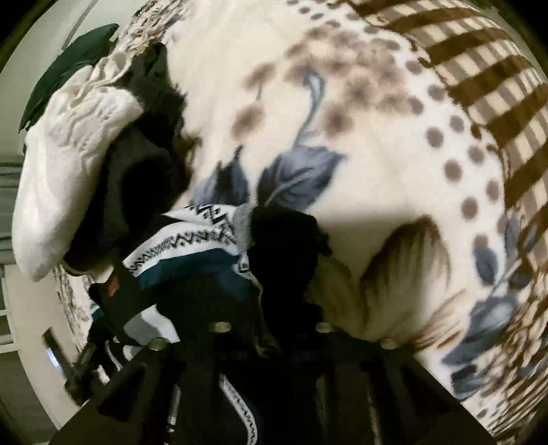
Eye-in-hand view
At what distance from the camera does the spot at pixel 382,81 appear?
around 8.1cm

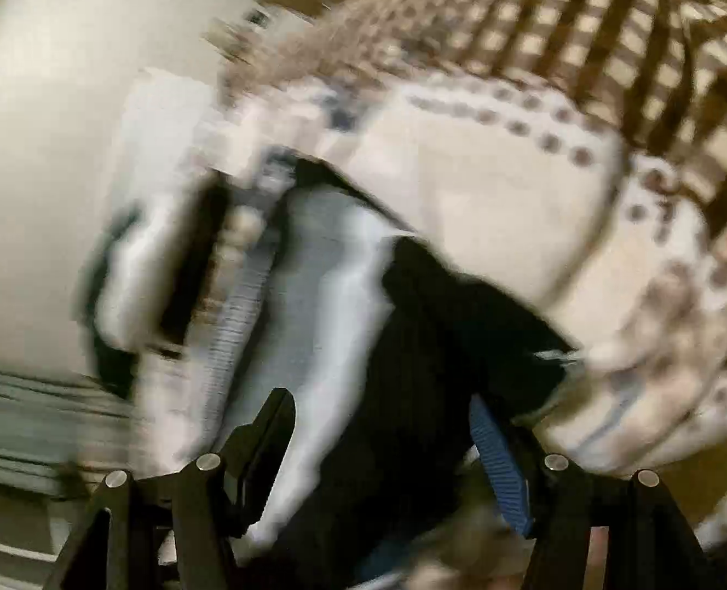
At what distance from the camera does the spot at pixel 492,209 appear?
around 16.5cm

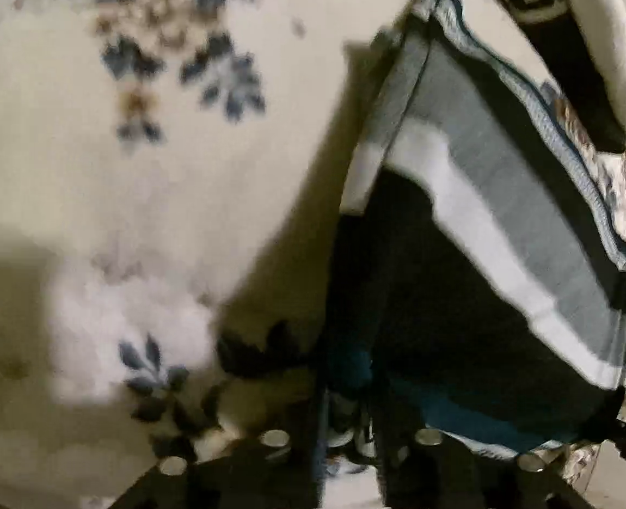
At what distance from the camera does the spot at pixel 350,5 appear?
around 17.3cm

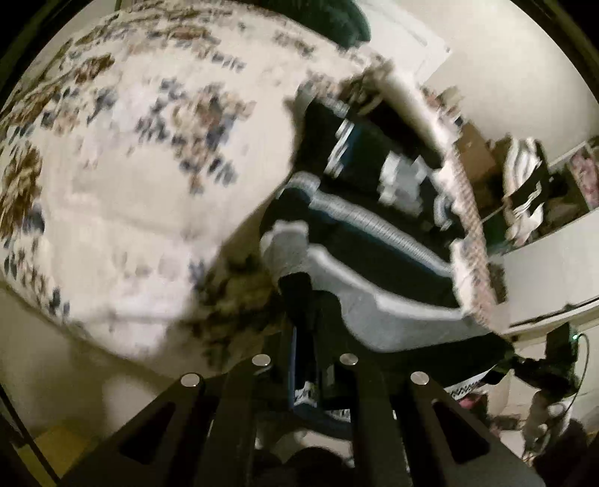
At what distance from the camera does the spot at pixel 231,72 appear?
around 35.3cm

